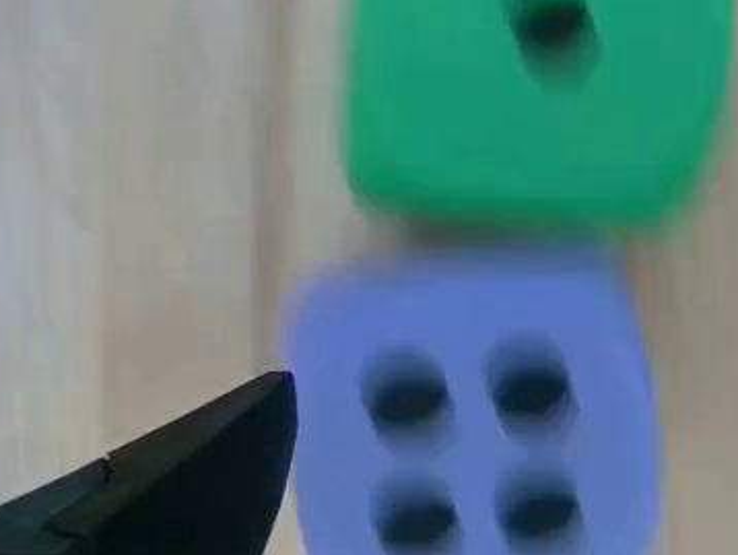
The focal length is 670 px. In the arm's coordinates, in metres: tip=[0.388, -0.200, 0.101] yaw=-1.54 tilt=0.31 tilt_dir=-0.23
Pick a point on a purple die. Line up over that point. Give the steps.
Purple die: at (473, 436)
Going straight down, the gripper lands at: (513, 371)
Gap right in the image: about -0.007 m
Gap up in the image: about -0.013 m
Image right, in the arm's axes = (cos(yaw), sin(yaw)) = (cos(-1.54), sin(-1.54)) = (0.031, -1.000)
Image up, in the arm's axes = (-sin(yaw), cos(yaw)) = (1.000, 0.031)
Move = gap right * image right + gap up * image up = -0.007 * (0.031, -1.000) + (-0.013) * (1.000, 0.031) = (-0.013, 0.007) m
New position = tip + move = (0.388, -0.200) + (-0.013, 0.007) = (0.375, -0.193) m
Distance to move = sqrt((-0.013)^2 + 0.007^2) = 0.015 m
Lined up before moving (within 0.02 m)? 0.015 < 0.02, so yes
